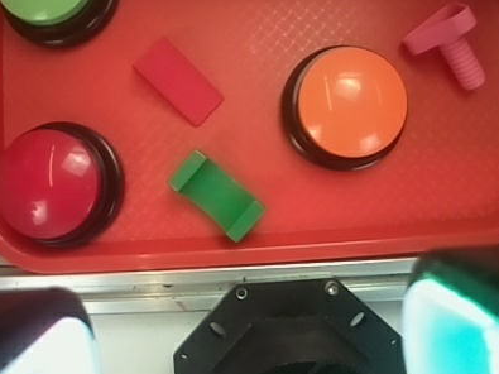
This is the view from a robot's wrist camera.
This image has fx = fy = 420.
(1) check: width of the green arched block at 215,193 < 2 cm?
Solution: No
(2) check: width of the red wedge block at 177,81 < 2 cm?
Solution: No
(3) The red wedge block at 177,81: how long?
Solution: ~6 cm
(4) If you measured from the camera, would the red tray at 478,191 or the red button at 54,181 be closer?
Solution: The red button
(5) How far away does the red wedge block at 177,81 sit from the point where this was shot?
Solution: ~30 cm
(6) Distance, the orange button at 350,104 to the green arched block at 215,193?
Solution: ~11 cm
